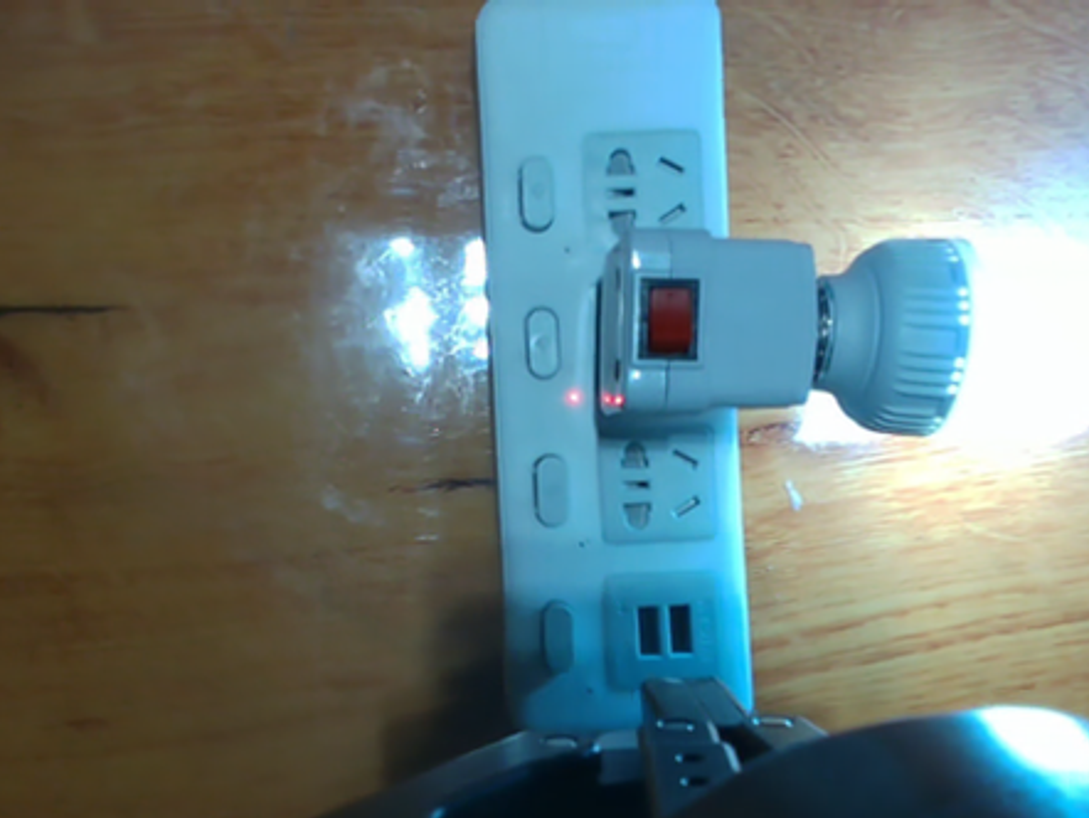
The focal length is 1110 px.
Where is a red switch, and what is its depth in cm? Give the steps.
Pixel: (671, 299)
Edge pixels: (671, 287), (671, 356)
Size in the image = 356 − 287 = 69 px
Actual size ≈ 1.6 cm
Distance from the camera = focal length × actual size ÷ size in the image = 1110 × 1.6 ÷ 69 = 25.7 cm
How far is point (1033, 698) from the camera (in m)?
0.35
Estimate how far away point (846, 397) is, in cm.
27.6
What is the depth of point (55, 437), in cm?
34.5
